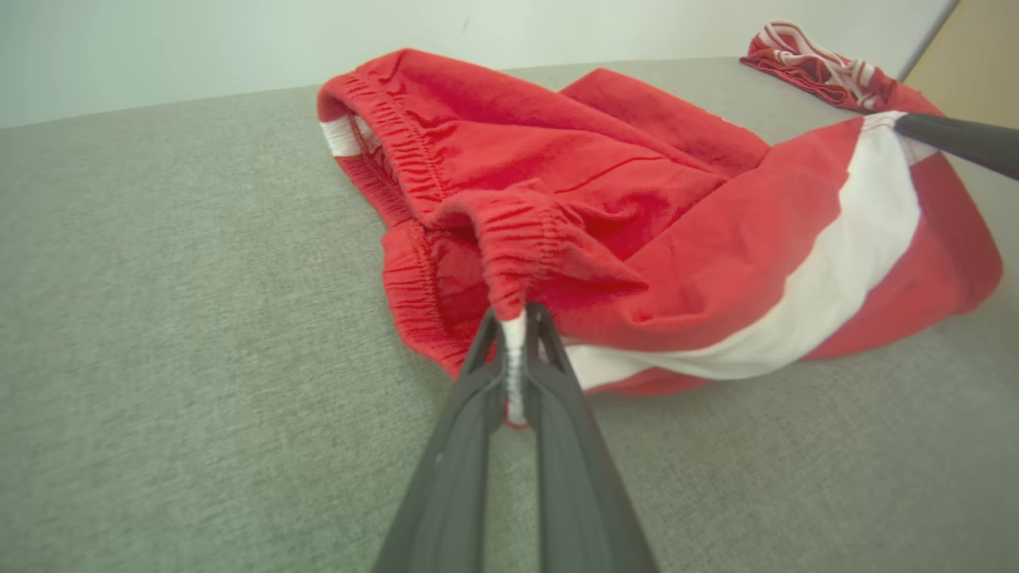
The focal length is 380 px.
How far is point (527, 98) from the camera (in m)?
0.18
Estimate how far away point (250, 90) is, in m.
0.43
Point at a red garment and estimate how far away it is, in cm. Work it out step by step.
Pixel: (844, 80)
Edges: (833, 104), (854, 60)
Apparent size = √((854 − 833)² + (104 − 60)²) = 49 px
Real size ≈ 4.7 cm
Depth = focal length × real size ÷ apparent size = 380 × 4.7 ÷ 49 = 36.4 cm
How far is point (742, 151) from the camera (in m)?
0.19
